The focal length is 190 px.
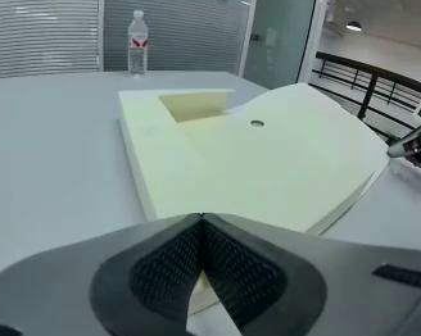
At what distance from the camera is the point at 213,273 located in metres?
0.108

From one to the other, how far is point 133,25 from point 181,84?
261 mm

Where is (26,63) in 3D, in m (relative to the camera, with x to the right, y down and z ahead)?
(-1.056, -0.531, 0.722)

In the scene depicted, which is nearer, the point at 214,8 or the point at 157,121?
the point at 157,121

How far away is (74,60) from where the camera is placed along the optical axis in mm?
864

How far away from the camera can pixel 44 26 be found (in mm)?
655

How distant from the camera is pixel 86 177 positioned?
205 millimetres

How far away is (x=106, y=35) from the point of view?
86.7cm

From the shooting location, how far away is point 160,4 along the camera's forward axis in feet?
2.925

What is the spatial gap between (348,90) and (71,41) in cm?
309.2

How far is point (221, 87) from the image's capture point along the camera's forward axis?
2.033ft

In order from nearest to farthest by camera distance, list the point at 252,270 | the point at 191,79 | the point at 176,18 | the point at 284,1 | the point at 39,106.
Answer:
the point at 252,270
the point at 39,106
the point at 191,79
the point at 176,18
the point at 284,1

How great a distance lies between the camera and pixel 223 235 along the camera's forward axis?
96 mm

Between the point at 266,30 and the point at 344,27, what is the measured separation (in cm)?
316.7

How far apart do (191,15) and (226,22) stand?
0.289m

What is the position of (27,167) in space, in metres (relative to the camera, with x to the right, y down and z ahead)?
(-0.227, 0.012, 0.189)

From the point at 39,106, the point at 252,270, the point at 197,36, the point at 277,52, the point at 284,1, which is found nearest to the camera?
the point at 252,270

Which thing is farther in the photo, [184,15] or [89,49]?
[184,15]

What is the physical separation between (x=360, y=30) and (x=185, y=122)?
5.010 m

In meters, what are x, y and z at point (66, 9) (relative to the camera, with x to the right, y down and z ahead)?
(-0.796, -0.815, 0.658)

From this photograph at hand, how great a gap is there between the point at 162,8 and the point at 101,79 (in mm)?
794

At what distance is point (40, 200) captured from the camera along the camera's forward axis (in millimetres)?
164

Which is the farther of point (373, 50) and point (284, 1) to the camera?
point (373, 50)
